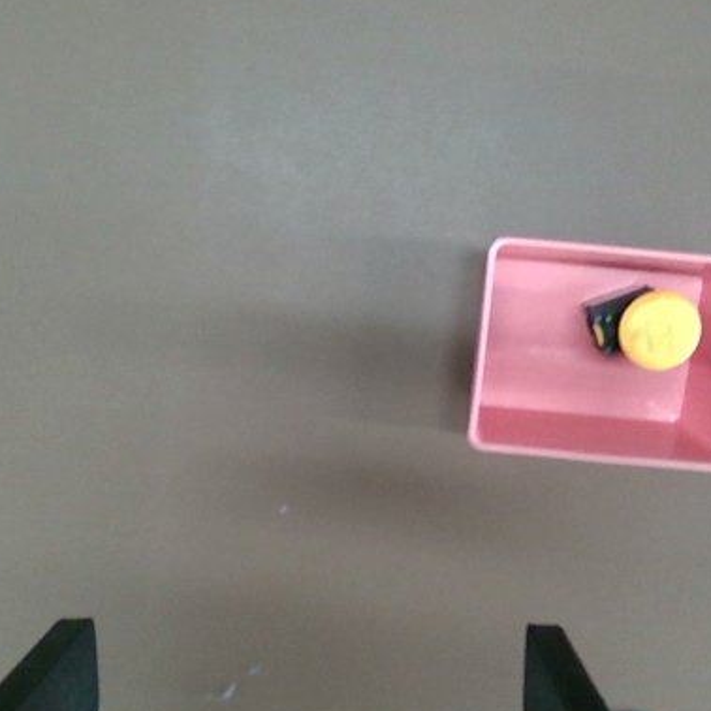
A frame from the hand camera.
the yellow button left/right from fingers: right: 0.155 m
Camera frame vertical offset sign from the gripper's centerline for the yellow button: up
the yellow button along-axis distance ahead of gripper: 0.196 m
